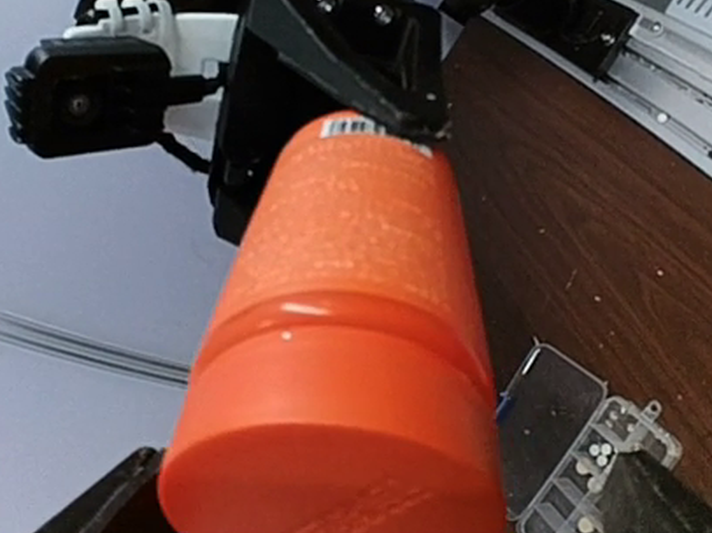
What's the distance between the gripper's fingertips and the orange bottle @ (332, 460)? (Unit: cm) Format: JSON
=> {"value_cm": 3.2}
